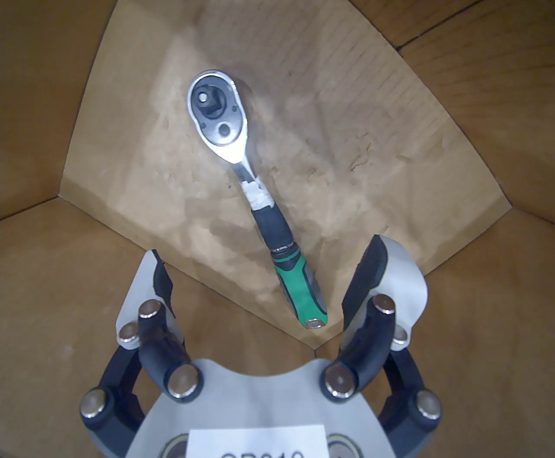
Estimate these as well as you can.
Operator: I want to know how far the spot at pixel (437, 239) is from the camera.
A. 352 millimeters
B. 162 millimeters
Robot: B. 162 millimeters
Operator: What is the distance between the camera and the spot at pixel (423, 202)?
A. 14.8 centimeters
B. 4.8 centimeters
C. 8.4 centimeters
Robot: A. 14.8 centimeters
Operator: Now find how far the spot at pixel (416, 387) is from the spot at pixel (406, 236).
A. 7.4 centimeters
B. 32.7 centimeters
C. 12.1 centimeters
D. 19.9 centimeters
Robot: C. 12.1 centimeters
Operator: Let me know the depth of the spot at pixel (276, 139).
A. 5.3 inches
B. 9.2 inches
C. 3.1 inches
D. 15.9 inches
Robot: A. 5.3 inches
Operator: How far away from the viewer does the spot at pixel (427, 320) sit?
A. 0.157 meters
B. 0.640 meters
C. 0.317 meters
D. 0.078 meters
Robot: A. 0.157 meters
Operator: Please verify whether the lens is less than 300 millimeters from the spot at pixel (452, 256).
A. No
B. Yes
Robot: B. Yes
